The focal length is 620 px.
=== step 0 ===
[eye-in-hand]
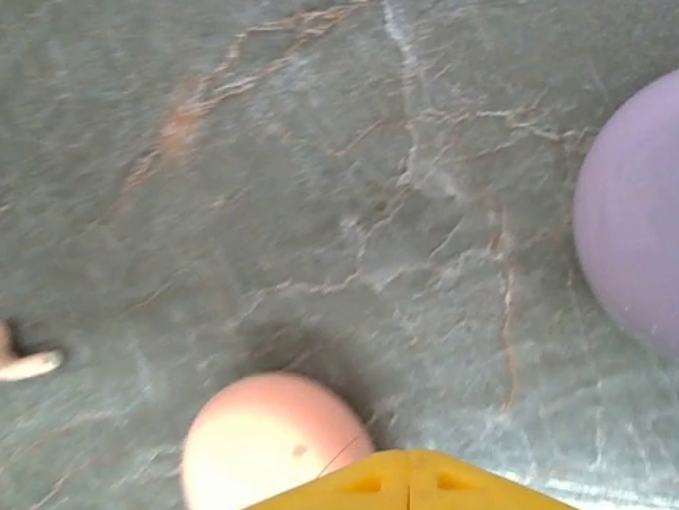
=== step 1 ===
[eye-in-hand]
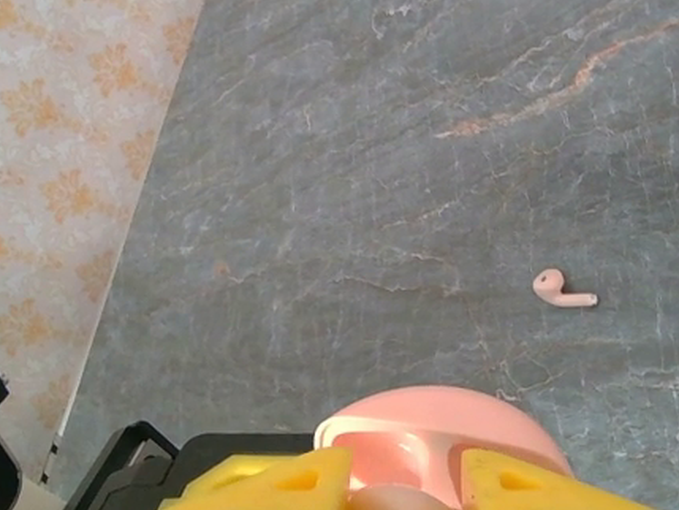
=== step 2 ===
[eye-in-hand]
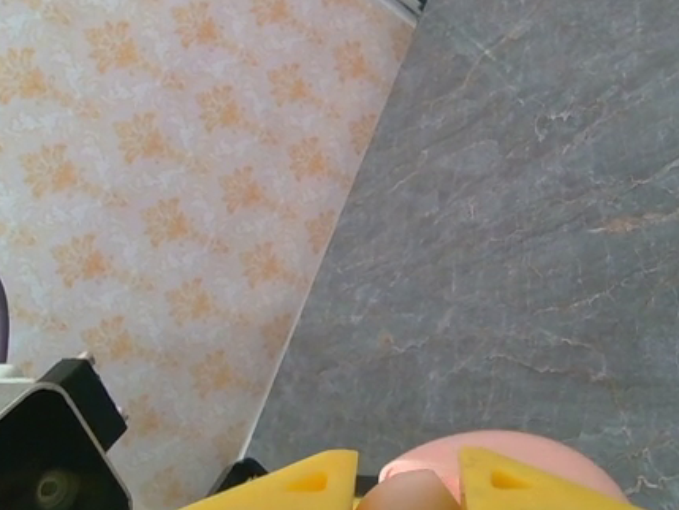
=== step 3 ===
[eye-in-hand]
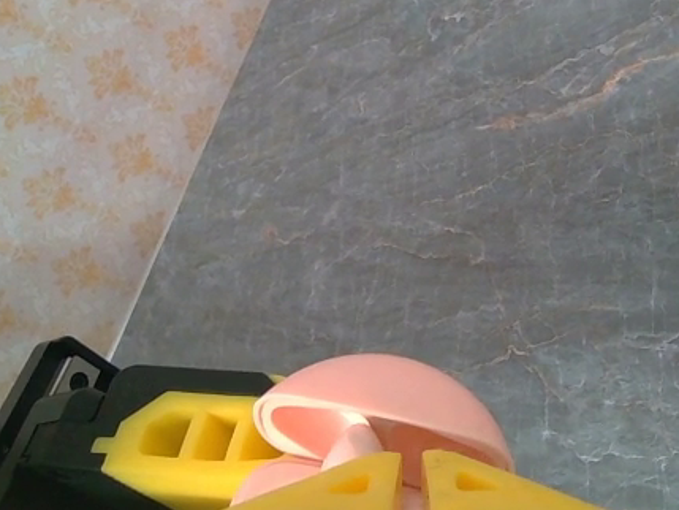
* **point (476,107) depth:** 45 cm
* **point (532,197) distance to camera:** 39 cm
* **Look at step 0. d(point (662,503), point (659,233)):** 6 cm
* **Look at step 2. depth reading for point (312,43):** 78 cm
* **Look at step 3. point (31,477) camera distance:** 14 cm
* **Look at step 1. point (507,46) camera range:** 37 cm
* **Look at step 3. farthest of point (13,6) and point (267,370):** point (13,6)
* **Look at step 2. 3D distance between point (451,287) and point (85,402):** 39 cm
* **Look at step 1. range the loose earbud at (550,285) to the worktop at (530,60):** 14 cm
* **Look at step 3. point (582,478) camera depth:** 31 cm
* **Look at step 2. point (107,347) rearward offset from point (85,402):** 54 cm
